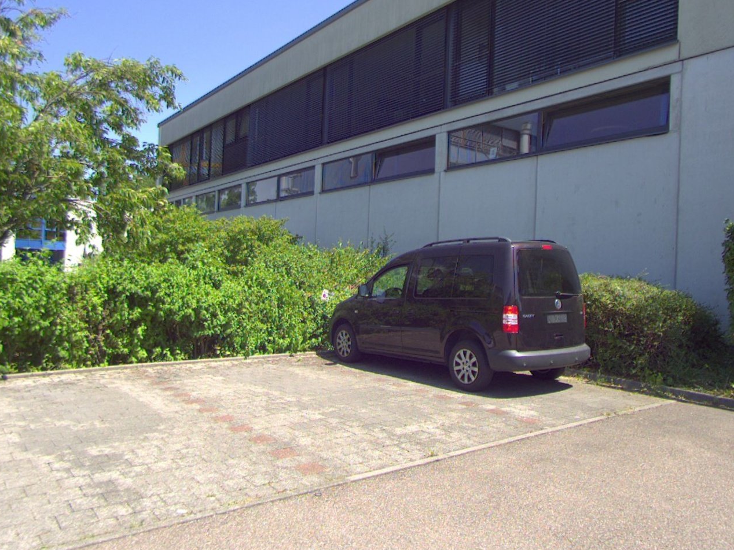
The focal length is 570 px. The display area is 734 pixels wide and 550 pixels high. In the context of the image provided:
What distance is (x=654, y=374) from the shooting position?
7399 millimetres

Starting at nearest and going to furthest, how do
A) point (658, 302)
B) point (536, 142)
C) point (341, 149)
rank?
point (658, 302), point (536, 142), point (341, 149)

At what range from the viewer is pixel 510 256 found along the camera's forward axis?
6758 mm

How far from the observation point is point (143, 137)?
11.6 meters

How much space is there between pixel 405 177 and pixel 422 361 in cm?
741

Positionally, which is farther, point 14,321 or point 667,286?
point 667,286

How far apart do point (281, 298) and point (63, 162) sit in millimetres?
4330

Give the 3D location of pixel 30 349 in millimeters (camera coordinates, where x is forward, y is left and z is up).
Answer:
(7836, 4701, -1001)

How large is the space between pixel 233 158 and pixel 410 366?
17.9 metres

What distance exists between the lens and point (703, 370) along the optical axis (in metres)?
7.55

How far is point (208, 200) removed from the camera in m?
28.3

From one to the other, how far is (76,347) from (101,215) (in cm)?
332

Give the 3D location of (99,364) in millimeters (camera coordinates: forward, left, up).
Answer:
(7700, 3667, -1167)

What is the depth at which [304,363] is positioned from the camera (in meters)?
8.65

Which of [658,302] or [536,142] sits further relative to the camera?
[536,142]

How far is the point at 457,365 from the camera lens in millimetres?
7255

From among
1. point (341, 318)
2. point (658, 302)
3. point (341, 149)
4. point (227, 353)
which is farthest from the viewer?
point (341, 149)

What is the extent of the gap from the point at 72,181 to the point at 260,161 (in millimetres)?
12521

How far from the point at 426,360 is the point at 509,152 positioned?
579cm

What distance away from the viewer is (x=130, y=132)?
11840mm

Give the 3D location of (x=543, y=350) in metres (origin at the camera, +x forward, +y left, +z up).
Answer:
(6.83, -2.08, -0.85)

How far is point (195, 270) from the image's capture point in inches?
352
